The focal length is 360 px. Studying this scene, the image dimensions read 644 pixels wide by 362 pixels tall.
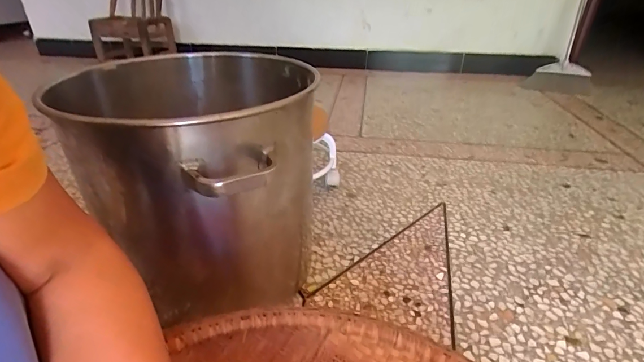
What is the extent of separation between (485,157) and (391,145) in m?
0.341

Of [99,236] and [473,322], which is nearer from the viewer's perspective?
[99,236]

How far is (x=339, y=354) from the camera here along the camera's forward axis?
0.391 m

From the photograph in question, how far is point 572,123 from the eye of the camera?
1568 millimetres

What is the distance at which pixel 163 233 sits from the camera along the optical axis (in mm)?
580

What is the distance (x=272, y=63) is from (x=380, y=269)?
489 millimetres

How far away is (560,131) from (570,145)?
15.2 centimetres

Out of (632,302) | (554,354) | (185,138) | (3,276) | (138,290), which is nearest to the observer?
(3,276)

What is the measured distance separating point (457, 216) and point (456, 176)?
0.235 metres

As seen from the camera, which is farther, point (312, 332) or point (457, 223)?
point (457, 223)

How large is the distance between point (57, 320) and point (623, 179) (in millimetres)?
1457

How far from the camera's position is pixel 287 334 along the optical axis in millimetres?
391

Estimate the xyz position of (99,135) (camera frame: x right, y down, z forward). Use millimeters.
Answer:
(-279, -58, 451)

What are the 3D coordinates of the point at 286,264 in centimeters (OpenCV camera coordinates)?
(-7.8, 18.5, 79.5)

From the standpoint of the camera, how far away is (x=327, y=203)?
3.305ft

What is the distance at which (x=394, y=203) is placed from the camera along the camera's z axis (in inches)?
39.15

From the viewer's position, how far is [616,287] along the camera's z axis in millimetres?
725

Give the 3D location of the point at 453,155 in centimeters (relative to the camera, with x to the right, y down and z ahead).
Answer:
(46.8, -9.2, 127.7)

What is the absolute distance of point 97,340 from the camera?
0.860 feet

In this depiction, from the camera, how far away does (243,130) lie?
1.548ft

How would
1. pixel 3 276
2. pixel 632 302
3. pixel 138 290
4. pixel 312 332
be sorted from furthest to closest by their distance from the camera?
pixel 632 302 → pixel 312 332 → pixel 138 290 → pixel 3 276

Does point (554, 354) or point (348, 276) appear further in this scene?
point (348, 276)

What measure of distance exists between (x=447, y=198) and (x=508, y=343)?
0.464 meters
